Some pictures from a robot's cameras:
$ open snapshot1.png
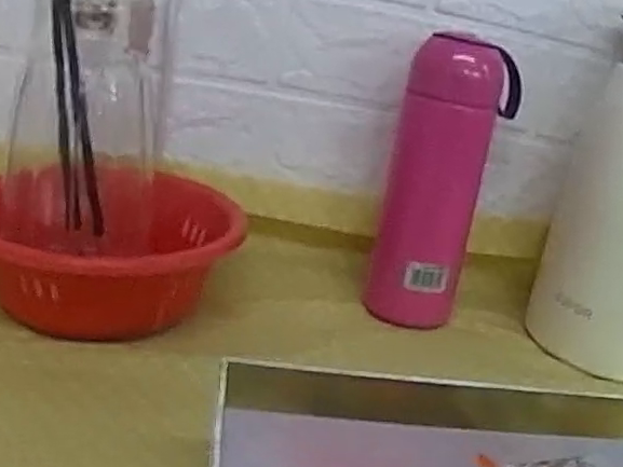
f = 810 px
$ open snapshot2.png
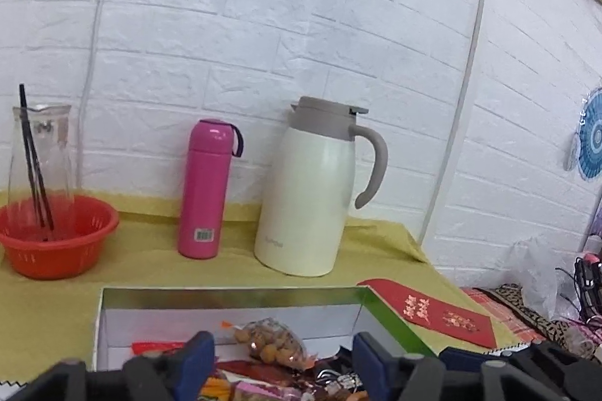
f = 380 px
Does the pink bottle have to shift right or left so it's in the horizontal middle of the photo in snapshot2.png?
Right.
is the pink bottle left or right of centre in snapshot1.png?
Right.
